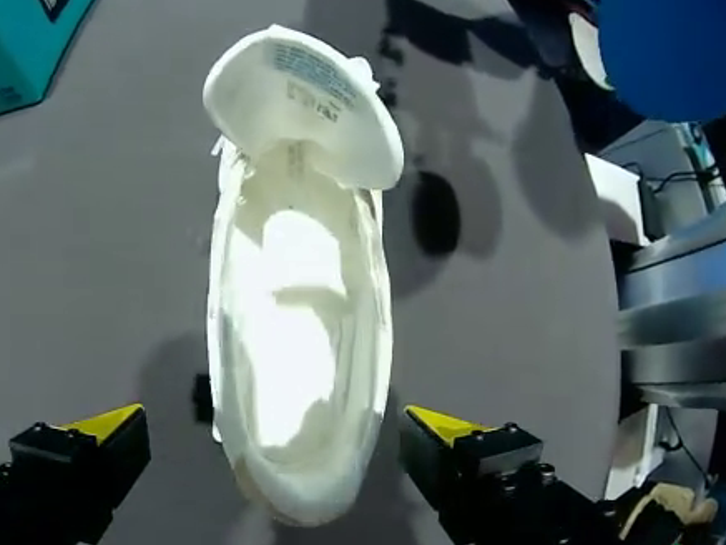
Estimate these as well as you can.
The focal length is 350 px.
Q1. Looking at this photo, what's the depth of the spot at <323, 32> in centimetres? Round it. Write numbers in words.
A1. Thirty centimetres

Q2. how far between the spot at <17, 128> and the spot at <225, 30>
(in centimetres) Round it. Write numbers in words.
A2. Twenty-three centimetres

Q3. From where this photo was taken, how far away is the spot at <142, 422> in centimetres? Round it. Write numbers in words.
A3. Eight centimetres

Q4. Please tell me the depth of the spot at <225, 30> as seen from the camera. (in centimetres) Round it. Write numbers in words.
A4. Twenty-seven centimetres

Q5. Distance from the spot at <140, 326> to the spot at <80, 105> in centimetres? Round it. Write numbers in words.
A5. Twenty-two centimetres

Q6. From where this photo was taken, how far away is the spot at <17, 128> in centimetres? Round it. Write numbers in words.
A6. Nineteen centimetres

Q7. Checking: how far is the spot at <140, 326> from my camera right now in centimetres? Round it. Write numbers in words.
A7. Twenty centimetres

Q8. Which is the far one, the spot at <80, 105> or the spot at <235, 9>?
A8. The spot at <235, 9>

